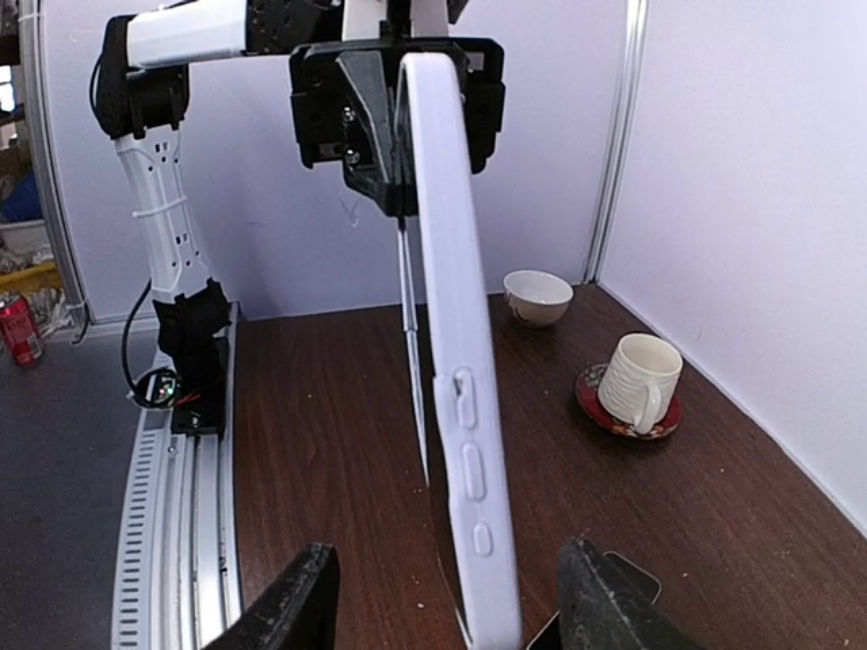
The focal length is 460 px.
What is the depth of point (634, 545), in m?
0.409
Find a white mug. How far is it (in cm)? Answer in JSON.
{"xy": [640, 382], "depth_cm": 52.3}
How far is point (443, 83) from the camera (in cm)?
9.6
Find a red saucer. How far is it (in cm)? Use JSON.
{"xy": [588, 382], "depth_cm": 61.7}
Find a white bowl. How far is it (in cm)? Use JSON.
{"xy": [539, 297], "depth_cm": 76.9}
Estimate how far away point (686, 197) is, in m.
0.705
